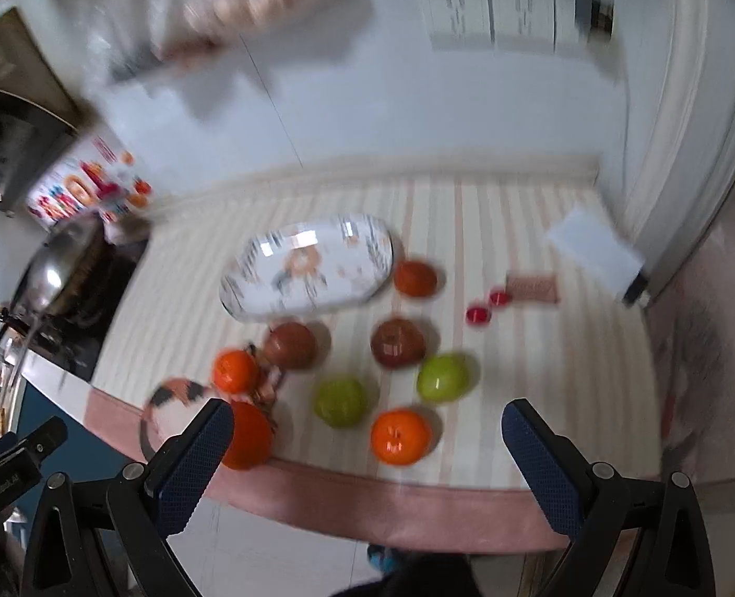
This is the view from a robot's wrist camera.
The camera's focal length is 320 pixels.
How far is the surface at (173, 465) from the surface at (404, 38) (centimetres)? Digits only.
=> 49.6
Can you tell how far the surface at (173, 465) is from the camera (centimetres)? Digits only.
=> 7.0
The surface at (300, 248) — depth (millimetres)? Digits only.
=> 515
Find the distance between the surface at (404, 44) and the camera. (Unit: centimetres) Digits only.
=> 34.3
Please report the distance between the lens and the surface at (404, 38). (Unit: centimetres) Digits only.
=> 33.4
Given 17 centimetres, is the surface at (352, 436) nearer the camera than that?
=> no
